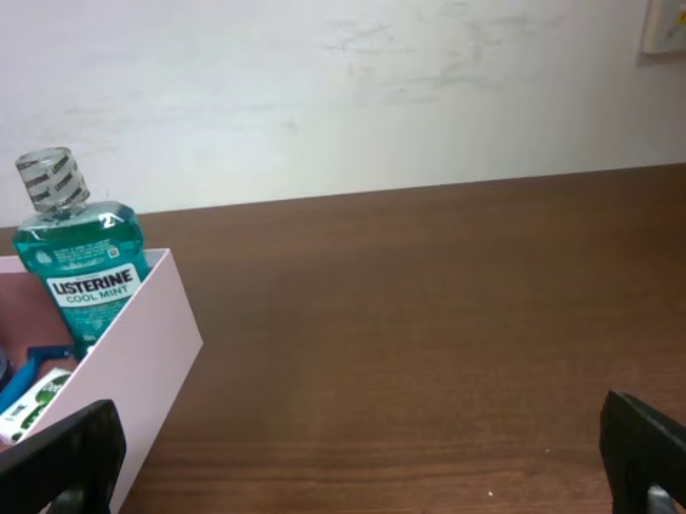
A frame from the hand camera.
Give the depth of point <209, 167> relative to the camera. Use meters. 0.615 meters.
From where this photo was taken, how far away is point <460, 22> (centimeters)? 52.0 centimeters.
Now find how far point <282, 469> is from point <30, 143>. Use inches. 22.2 inches.
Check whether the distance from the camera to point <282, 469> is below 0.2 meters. No.
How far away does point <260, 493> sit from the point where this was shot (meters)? 0.268 meters.
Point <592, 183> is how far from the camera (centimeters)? 57.0 centimeters.
